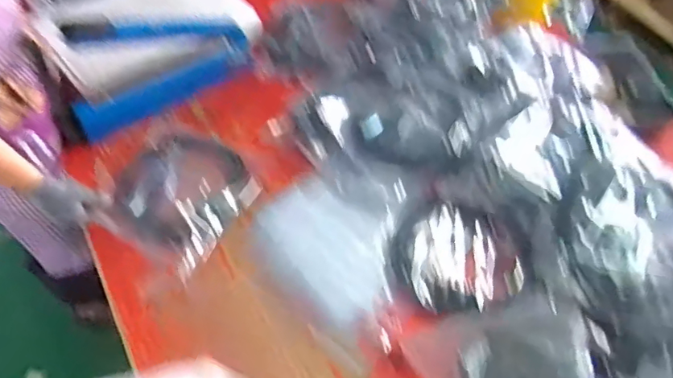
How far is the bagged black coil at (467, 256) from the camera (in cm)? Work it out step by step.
Endpoints: (390, 259), (524, 259)
Physical size ≈ 22.6 cm
Apparent size = 524 - 390 = 134 px
Focal length ≈ 500 px
Depth = focal length * physical size / apparent size = 500 * 22.6 / 134 = 84.3 cm
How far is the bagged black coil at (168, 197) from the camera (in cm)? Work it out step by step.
Endpoints: (222, 143), (135, 248)
Physical size ≈ 24.6 cm
Apparent size = sqrt((222 - 135)^2 + (248 - 143)^2) = 136 px
Depth = focal length * physical size / apparent size = 500 * 24.6 / 136 = 90.4 cm
